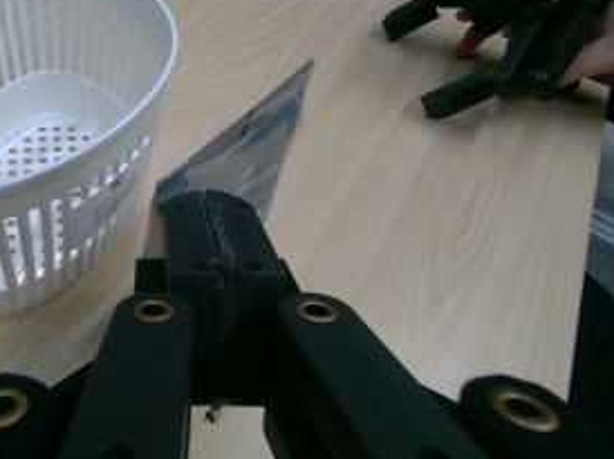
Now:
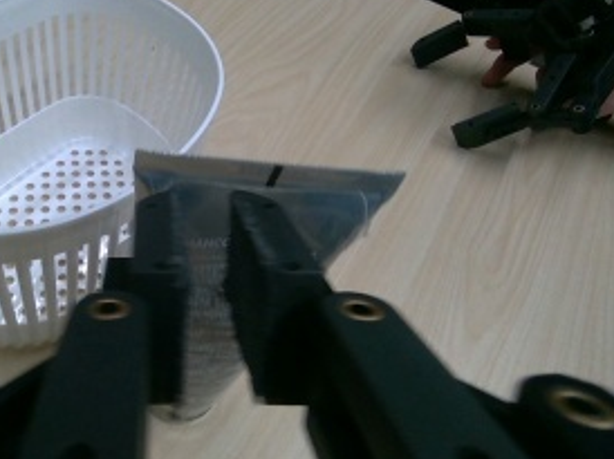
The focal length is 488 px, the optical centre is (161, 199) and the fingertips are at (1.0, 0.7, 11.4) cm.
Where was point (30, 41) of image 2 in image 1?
out of view
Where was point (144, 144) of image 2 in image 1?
[110, 118]
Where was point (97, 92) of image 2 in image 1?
[62, 68]
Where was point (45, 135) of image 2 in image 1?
[12, 111]
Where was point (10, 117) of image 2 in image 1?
out of view
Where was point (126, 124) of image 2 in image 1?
[93, 99]
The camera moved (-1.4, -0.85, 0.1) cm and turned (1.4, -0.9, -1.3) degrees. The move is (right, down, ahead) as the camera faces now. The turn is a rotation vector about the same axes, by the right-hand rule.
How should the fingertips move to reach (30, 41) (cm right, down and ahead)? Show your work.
Match in image 1: out of view, so can't triangulate
Depth by eye: about 23.5 cm
Right of the camera = (x - centre x) * depth / focal length = (30 - 161) * 23.5 / 488 = -6.3 cm
Down from the camera = (y - centre y) * depth / focal length = (41 - 199) * 23.5 / 488 = -7.6 cm
From the fingertips = (right, down, depth) - fingertips = (-6.3, -7.6, 23.5) - (1.0, 0.7, 11.4) = (-7.3, -8.3, 12.1) cm
Would the fingertips close on that exact spot? no
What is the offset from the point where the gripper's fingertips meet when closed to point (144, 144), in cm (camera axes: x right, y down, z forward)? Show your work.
Match in image 1: (110, 118)
Lens distortion: small
Corrected for the turn = (110, 118) rotated by (-1.4, 0.9, 1.3) degrees = (120, 129)
Shift in x = 120 - 144 = -24 px
Pixels from centre = 120 - 161 = -41 px
Depth = (focal length * move right - pixels from centre * move ahead) / shift = (488 * (-1.4) - (-41) * 0.1) / (-24) = (-683.2 - (-4.1)) / (-24) = -679.1 / (-24) = 28.3 cm
Right of the camera = (x - centre x) * depth / focal length = (144 - 161) * 28.3 / 488 = -1.0 cm
Down from the camera = (y - centre y) * depth / focal length = (144 - 199) * 28.3 / 488 = -3.2 cm
From the fingertips = (right, down, depth) - fingertips = (-1.0, -3.2, 28.3) - (1.0, 0.7, 11.4) = (-2.0, -3.9, 16.9) cm
Would the fingertips close on that exact spot? no
